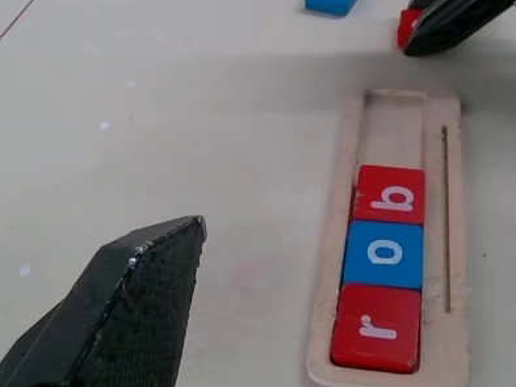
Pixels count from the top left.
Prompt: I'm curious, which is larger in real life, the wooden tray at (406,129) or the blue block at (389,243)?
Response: The wooden tray.

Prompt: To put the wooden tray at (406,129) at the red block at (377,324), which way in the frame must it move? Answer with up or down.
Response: Down.

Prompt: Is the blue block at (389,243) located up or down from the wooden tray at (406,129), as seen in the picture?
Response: Down.

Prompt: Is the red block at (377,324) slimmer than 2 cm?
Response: No.

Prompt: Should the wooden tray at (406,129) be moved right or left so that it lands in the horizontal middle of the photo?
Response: Left.

